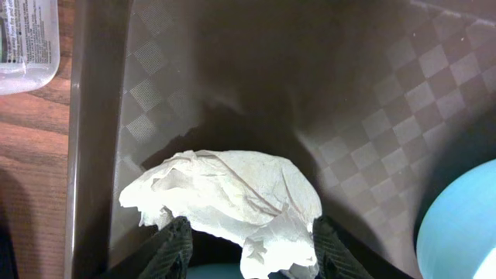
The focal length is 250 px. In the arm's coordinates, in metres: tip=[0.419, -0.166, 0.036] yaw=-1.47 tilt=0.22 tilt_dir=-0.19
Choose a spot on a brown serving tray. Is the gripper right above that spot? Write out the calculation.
Brown serving tray: at (364, 85)
Going straight down, the gripper lands at: (246, 226)
Offset right in the image ≈ 0.061 m
Offset up in the image ≈ 0.053 m
Image right, in the arm's axes = (cos(yaw), sin(yaw)) = (cos(-1.47), sin(-1.47)) = (0.101, -0.995)
Image up, in the arm's axes = (-sin(yaw), cos(yaw)) = (0.995, 0.101)
Move = offset right × image right + offset up × image up = 0.061 × (0.101, -0.995) + 0.053 × (0.995, 0.101) = (0.059, -0.055) m
Target = tip + move = (0.419, -0.166) + (0.059, -0.055) = (0.478, -0.221) m
Length of the move = √(0.059² + (-0.055)²) = 0.081 m
Lined up (within 0.02 m)? 0.081 ≥ 0.02, so no
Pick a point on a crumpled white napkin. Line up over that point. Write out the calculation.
Crumpled white napkin: at (232, 193)
Going straight down, the gripper lands at: (246, 226)
Offset right in the image ≈ -0.005 m
Offset up in the image ≈ 0.011 m
Image right, in the arm's axes = (cos(yaw), sin(yaw)) = (cos(-1.47), sin(-1.47)) = (0.101, -0.995)
Image up, in the arm's axes = (-sin(yaw), cos(yaw)) = (0.995, 0.101)
Move = offset right × image right + offset up × image up = -0.005 × (0.101, -0.995) + 0.011 × (0.995, 0.101) = (0.010, 0.006) m
Target = tip + move = (0.419, -0.166) + (0.010, 0.006) = (0.429, -0.160) m
Length of the move = √(0.010² + 0.006²) = 0.012 m
Lined up already (within 0.02 m)? 0.012 < 0.02, so yes
